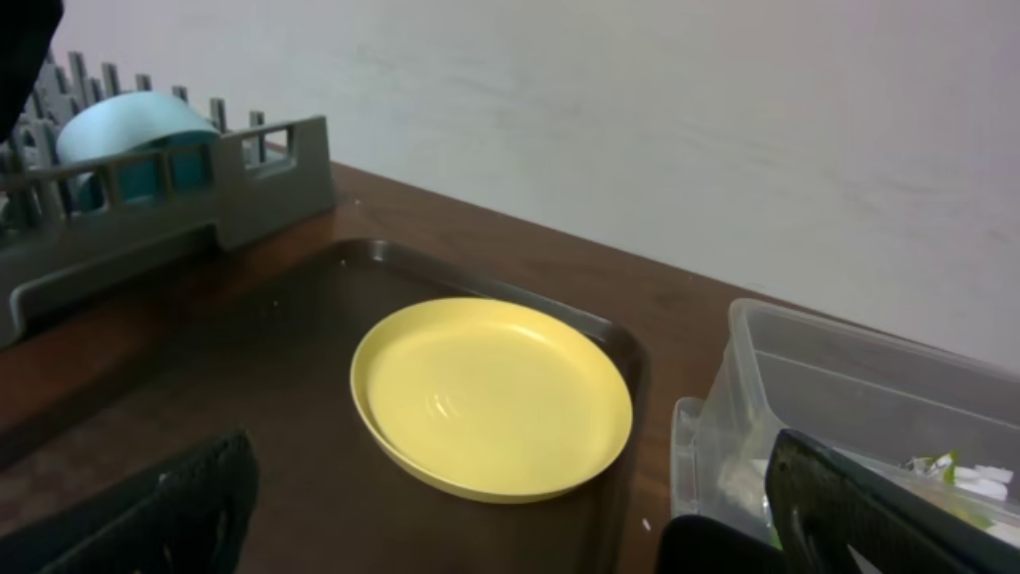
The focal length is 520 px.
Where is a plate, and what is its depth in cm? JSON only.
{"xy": [490, 391], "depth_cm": 35.6}
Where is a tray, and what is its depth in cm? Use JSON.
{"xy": [249, 369], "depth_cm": 33.6}
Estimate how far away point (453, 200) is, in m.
0.65
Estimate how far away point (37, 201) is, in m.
0.31
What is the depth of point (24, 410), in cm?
28.1
